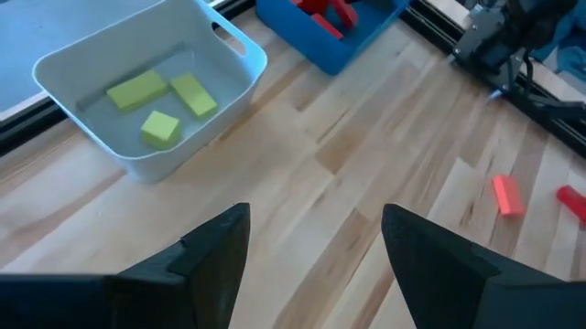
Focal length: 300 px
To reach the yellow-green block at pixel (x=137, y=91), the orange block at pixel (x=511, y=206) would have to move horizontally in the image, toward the left.
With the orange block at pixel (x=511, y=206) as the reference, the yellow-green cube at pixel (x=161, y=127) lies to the left in the picture.
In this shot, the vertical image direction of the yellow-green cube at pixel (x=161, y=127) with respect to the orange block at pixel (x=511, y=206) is up.
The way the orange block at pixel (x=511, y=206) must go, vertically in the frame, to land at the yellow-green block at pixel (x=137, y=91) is up.
